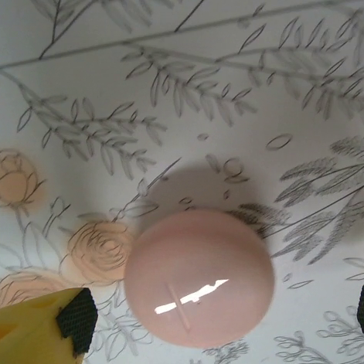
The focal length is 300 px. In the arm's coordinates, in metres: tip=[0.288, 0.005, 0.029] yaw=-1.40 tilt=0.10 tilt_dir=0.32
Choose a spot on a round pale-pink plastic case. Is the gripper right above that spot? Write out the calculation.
Round pale-pink plastic case: at (198, 277)
Going straight down, the gripper lands at: (228, 295)
Offset right in the picture ≈ -0.009 m
Offset up in the picture ≈ 0.007 m
Picture right, in the arm's axes = (cos(yaw), sin(yaw)) = (cos(-1.40), sin(-1.40)) = (0.170, -0.985)
Picture up, in the arm's axes = (-sin(yaw), cos(yaw)) = (0.985, 0.170)
Move = offset right × picture right + offset up × picture up = -0.009 × (0.170, -0.985) + 0.007 × (0.985, 0.170) = (0.005, 0.010) m
Goal = tip + move = (0.288, 0.005) + (0.005, 0.010) = (0.293, 0.015) m
Length of the move = √(0.005² + 0.010²) = 0.011 m
Lined up (within 0.02 m)? 0.011 < 0.02, so yes
